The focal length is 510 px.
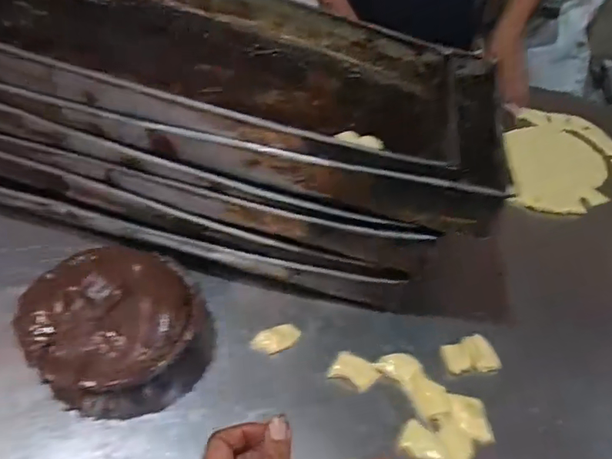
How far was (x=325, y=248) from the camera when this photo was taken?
0.584 m

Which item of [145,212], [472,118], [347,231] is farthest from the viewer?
[472,118]

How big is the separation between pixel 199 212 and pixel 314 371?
0.231 metres

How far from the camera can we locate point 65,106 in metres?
0.554

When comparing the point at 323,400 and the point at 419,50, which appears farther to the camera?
the point at 419,50

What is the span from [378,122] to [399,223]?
8.91 inches

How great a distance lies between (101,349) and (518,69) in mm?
906

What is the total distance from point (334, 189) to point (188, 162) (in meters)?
0.163

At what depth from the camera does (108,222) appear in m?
0.666

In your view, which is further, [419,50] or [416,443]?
[419,50]

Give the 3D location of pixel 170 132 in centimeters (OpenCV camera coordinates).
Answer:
(-14.3, -10.3, 53.8)

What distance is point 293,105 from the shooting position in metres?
0.685

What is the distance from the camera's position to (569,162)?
91.7 cm

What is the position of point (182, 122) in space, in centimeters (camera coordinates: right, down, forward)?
(-12.9, -11.2, 53.1)

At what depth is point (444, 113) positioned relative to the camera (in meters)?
0.713

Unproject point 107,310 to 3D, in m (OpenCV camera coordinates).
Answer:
(-0.204, 0.084, 0.525)

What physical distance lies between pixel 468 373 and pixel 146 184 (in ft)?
1.435

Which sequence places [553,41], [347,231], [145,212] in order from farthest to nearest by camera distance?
[553,41] > [145,212] > [347,231]

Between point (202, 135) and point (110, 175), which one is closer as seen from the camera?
point (202, 135)

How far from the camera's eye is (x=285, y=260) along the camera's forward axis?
632 millimetres

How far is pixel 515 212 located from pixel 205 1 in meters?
0.596

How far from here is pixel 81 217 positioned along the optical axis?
67.4 centimetres

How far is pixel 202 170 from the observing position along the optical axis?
22.11 inches
